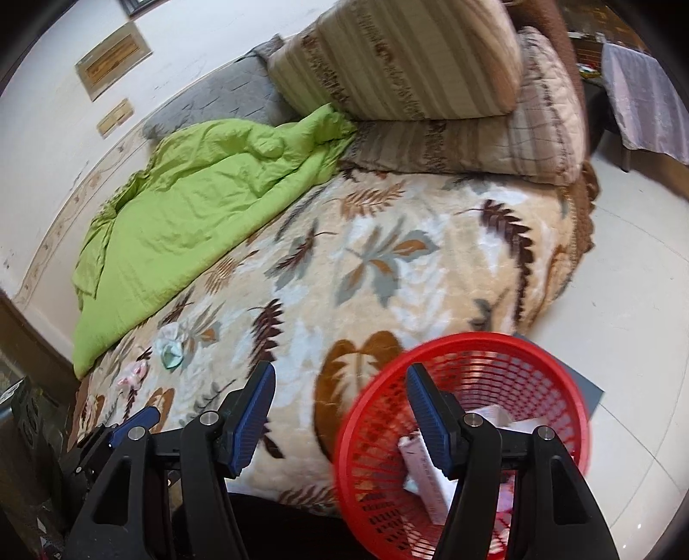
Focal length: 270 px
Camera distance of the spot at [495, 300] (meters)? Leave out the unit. 0.27
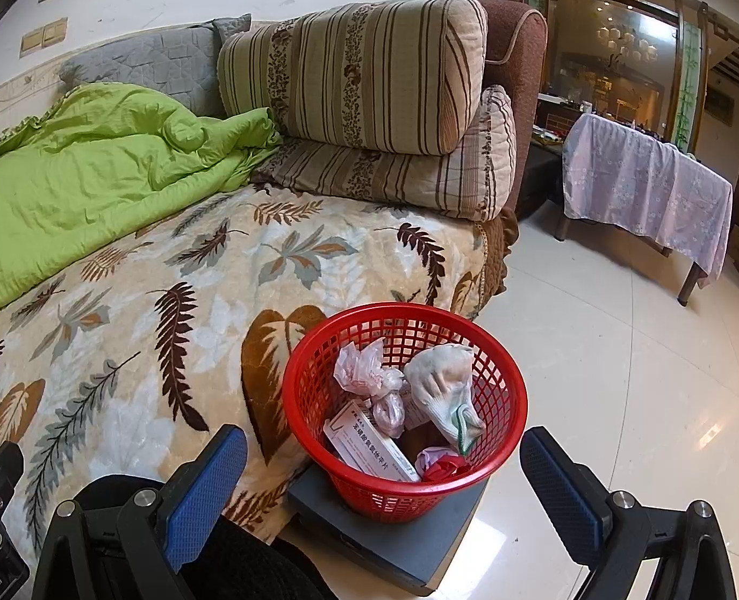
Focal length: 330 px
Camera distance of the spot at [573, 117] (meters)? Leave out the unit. 2.12
